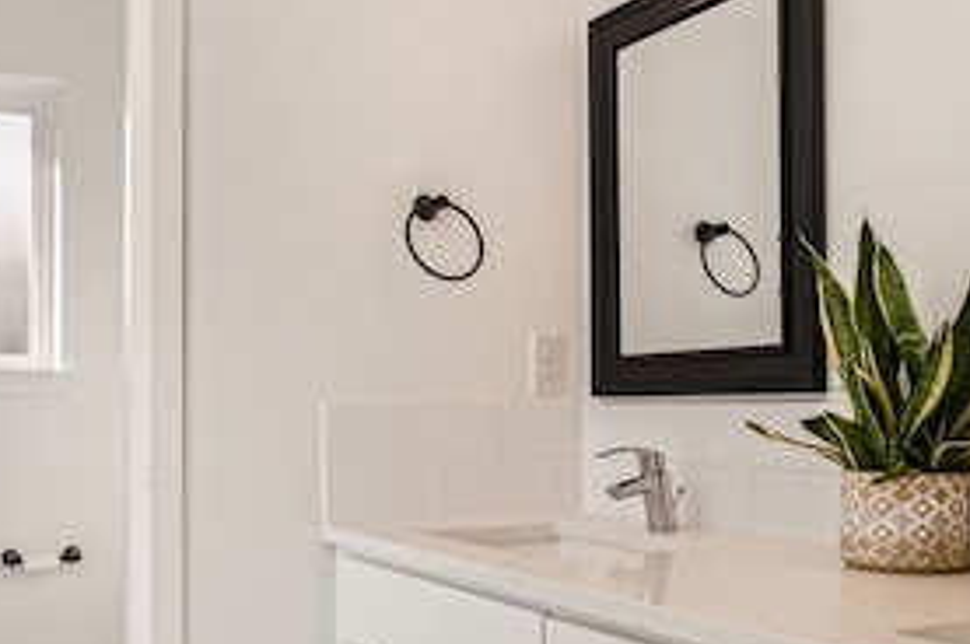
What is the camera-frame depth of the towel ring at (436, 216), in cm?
209.4
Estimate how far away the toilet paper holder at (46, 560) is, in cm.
325.8
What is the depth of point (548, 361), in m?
2.24
